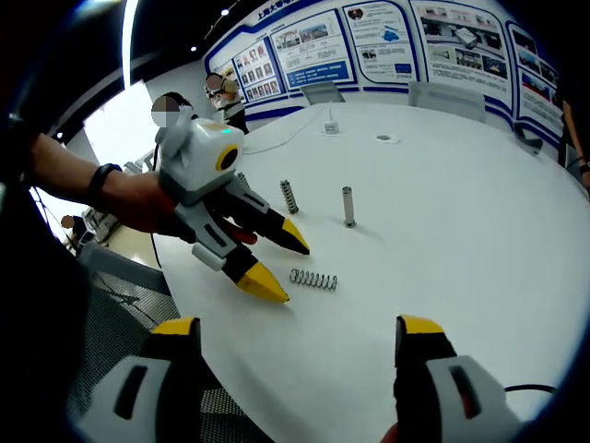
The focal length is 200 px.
**Question:** Work out whether the spring at (314, 279) or pixel (230, 71) is the more distant one. Tell me briefly.
**Answer:** Of the spring at (314, 279) and pixel (230, 71), the camera is farther from pixel (230, 71).

**Question:** Would pixel (337, 255) be farther from the viewpoint than pixel (290, 305)? Yes or no?
**Answer:** yes

**Question:** Which is nearer to us in this shot, pixel (164, 211) or pixel (326, 239)? Tell me briefly.
**Answer:** Comparing pixel (164, 211) and pixel (326, 239), the smaller distance from the camera belongs to pixel (164, 211).

**Question:** distance from camera to pixel (372, 315)? Tell me briefly.
**Answer:** The depth of pixel (372, 315) is 16.7 cm.

**Question:** what depth is pixel (371, 377) at
Tell me briefly.
**Answer:** In this image, the depth of pixel (371, 377) is roughly 12.3 cm.

**Question:** distance the spring at (314, 279) and pixel (164, 211)
Tell me briefly.
**Answer:** The distance separating the spring at (314, 279) and pixel (164, 211) is roughly 17.4 cm.

